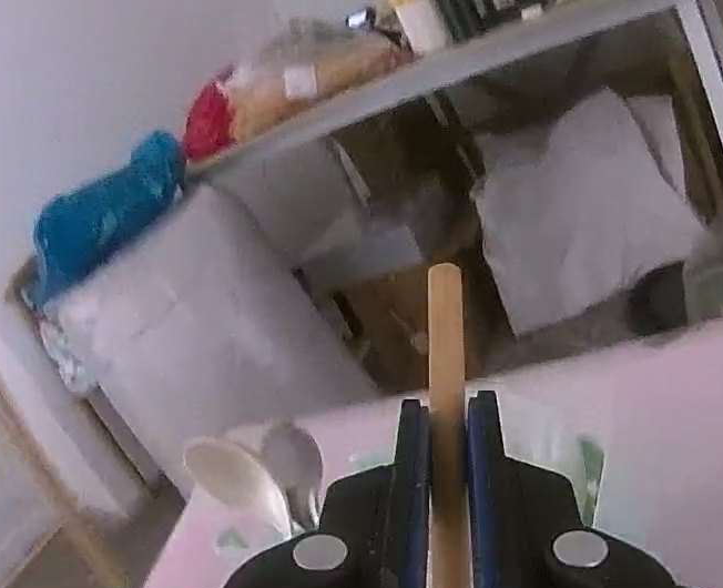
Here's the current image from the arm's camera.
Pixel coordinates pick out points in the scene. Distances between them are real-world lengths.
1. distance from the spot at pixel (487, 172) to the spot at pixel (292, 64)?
0.54 m
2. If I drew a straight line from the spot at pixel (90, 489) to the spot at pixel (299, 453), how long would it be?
1.62 m
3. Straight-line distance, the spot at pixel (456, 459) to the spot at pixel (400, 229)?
1.31 m
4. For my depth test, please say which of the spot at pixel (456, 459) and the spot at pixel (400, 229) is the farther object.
the spot at pixel (400, 229)
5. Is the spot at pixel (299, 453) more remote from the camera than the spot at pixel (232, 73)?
no
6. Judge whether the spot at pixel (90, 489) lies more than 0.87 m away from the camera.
yes
